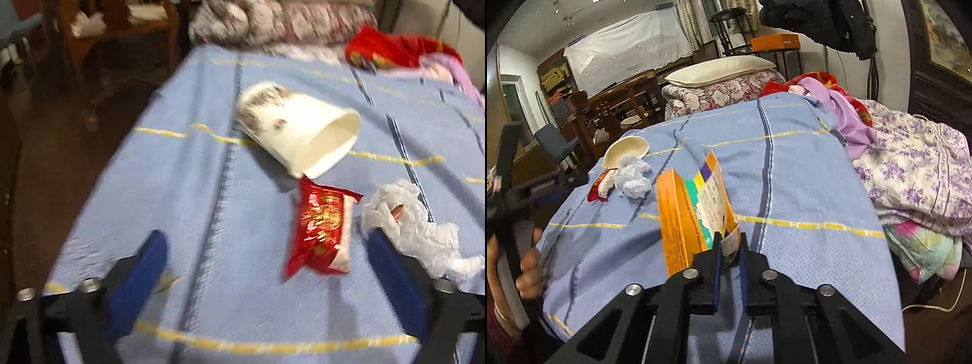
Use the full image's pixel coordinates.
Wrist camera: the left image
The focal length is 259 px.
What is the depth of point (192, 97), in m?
0.259
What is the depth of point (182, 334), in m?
0.109
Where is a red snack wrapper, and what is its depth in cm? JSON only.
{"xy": [319, 227], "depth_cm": 14.0}
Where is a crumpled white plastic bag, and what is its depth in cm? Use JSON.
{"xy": [415, 227], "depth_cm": 13.5}
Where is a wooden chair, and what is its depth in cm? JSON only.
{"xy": [121, 9], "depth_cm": 64.8}
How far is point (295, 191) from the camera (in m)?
0.186
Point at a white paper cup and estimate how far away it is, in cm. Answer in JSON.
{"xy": [296, 131], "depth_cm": 17.2}
